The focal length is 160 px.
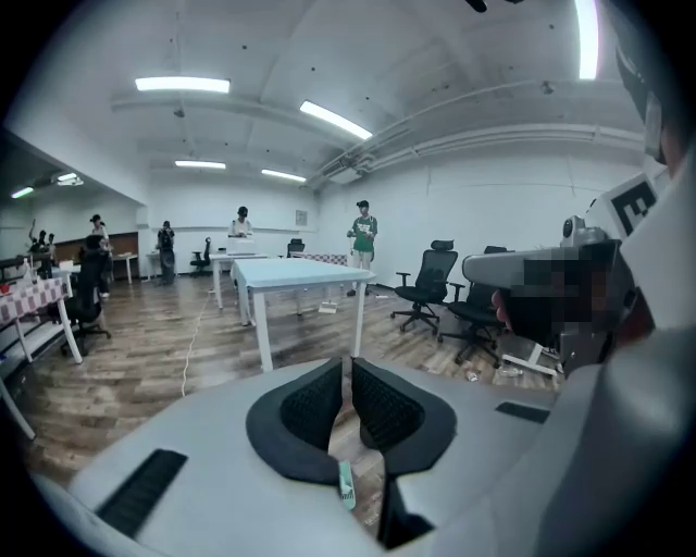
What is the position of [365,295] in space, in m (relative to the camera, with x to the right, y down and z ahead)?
(0.323, 0.333, 3.148)

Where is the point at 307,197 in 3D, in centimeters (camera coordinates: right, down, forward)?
(-148.0, -285.2, 533.6)

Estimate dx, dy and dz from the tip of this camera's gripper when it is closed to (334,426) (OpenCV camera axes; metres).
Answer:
(-0.087, 0.740, 0.583)

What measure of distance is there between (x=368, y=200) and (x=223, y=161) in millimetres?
3978

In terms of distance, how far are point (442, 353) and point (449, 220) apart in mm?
2269

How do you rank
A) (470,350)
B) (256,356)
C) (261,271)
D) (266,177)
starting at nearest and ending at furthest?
(261,271)
(256,356)
(470,350)
(266,177)

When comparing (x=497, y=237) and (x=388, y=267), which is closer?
(x=497, y=237)

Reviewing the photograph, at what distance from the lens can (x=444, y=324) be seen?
6.404 feet

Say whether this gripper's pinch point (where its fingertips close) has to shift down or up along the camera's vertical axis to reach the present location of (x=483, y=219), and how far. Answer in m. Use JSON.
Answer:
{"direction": "up", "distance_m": 0.992}

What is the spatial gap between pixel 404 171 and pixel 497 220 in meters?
2.136

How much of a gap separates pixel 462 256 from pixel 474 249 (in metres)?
0.227

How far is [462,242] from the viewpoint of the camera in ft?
7.862

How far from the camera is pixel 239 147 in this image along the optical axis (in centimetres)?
293.4

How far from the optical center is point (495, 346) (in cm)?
131.3

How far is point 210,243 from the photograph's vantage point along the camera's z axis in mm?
3821

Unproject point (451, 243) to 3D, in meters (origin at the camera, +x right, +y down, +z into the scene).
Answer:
(1.335, -0.458, 1.910)

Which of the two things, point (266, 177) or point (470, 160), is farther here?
point (266, 177)

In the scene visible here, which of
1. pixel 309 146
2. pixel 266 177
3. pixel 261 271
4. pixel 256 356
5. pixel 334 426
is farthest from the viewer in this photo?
pixel 266 177

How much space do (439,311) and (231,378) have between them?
274.8cm

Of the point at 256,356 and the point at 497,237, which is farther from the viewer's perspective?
the point at 497,237

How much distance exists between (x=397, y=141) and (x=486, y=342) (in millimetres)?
3784

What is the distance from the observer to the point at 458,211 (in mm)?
2388

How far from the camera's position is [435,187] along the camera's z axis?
2639 millimetres

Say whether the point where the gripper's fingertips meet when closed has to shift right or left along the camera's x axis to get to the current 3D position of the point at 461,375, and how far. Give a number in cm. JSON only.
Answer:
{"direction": "right", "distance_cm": 88.1}

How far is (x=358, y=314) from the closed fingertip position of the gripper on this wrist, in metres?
1.128

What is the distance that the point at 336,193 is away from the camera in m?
4.896

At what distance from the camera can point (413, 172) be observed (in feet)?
9.578
